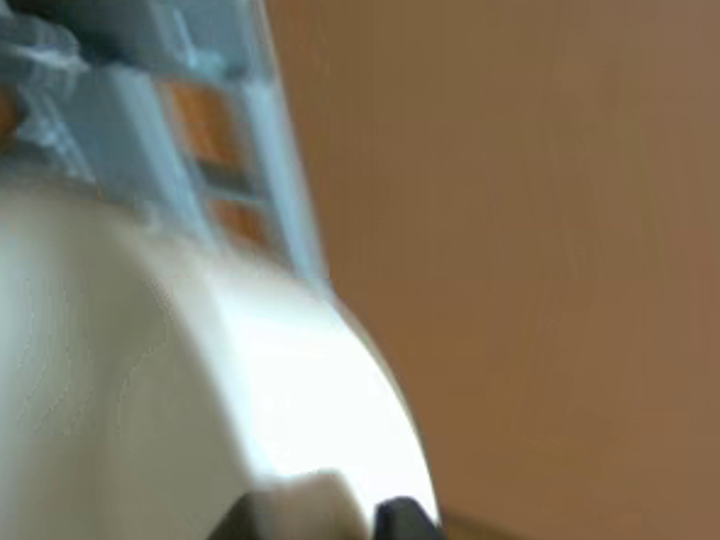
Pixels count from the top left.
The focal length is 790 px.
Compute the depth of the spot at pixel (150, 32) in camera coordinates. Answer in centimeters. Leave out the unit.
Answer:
21.5
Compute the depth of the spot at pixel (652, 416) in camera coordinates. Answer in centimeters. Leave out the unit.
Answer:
45.9
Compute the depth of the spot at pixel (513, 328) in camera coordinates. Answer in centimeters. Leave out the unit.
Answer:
44.1
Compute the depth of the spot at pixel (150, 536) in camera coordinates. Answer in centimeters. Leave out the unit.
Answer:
13.9
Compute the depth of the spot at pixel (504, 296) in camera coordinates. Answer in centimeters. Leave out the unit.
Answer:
42.2
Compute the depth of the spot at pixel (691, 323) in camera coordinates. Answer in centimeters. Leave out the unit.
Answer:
38.4
